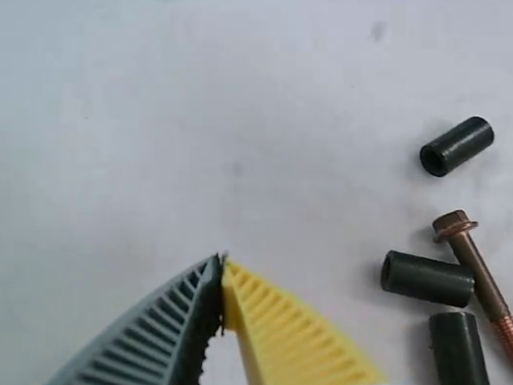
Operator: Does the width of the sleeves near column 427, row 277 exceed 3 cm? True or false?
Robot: False
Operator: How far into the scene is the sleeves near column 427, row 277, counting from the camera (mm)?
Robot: 189 mm
